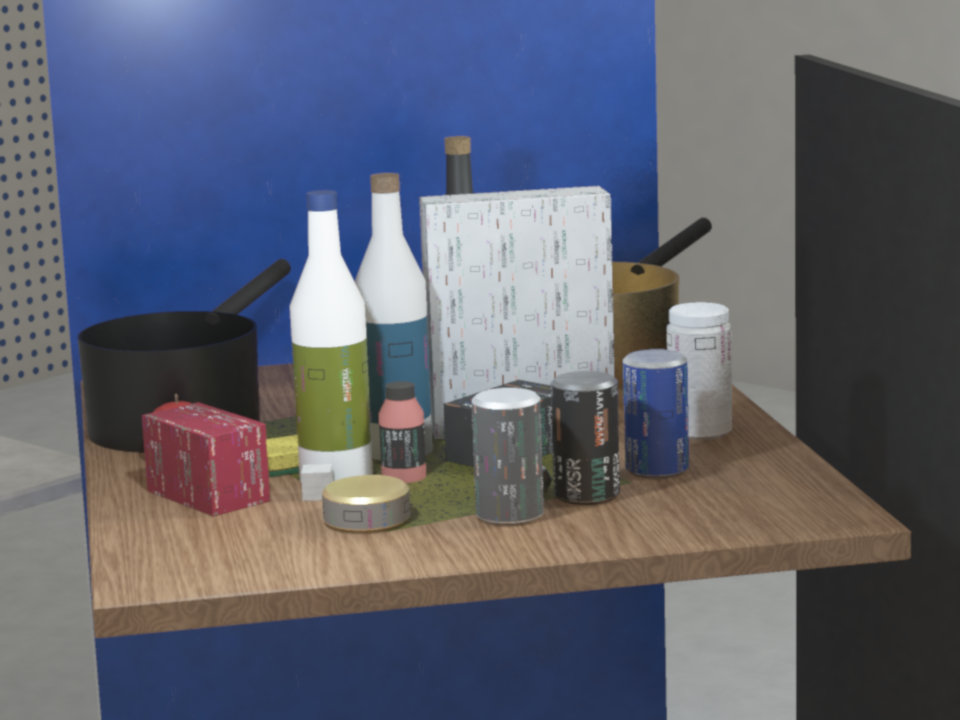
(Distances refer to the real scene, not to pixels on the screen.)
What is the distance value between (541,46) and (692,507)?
901 mm

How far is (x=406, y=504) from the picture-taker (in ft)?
7.125

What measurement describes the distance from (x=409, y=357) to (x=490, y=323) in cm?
11.9

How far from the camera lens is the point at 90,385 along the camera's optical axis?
247.4 cm

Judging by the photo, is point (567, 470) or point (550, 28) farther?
point (550, 28)

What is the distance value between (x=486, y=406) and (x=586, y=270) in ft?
1.176

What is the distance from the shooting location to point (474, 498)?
2.249 m

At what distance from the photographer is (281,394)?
105.54 inches

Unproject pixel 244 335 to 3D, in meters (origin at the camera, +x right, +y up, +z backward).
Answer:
(-0.260, 0.027, -2.480)

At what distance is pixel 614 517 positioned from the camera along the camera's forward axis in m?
2.174

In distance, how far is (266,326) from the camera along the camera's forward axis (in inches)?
114.81

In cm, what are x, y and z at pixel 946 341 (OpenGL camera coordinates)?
(50.7, 2.0, -243.6)

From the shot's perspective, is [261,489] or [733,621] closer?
[261,489]

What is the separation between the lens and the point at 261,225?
2.884 metres

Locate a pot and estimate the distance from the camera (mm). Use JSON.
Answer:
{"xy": [171, 372], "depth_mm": 2429}

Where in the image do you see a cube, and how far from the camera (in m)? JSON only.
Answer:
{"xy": [315, 480], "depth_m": 2.257}

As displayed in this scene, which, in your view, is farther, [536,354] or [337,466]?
[536,354]

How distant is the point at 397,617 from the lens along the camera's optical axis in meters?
3.042

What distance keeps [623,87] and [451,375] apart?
2.124 feet
